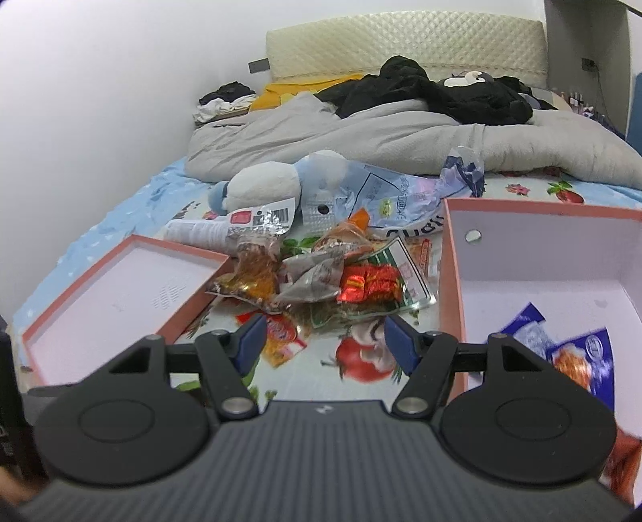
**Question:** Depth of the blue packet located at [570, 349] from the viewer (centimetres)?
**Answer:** 19.2 cm

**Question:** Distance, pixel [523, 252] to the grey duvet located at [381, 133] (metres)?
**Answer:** 0.410 m

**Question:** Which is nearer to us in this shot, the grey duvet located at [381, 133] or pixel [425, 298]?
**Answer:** pixel [425, 298]

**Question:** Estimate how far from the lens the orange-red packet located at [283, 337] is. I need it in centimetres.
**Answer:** 32.9 cm

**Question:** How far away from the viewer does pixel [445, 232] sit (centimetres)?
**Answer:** 28.2 cm

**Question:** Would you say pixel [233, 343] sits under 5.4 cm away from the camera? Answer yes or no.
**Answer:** no

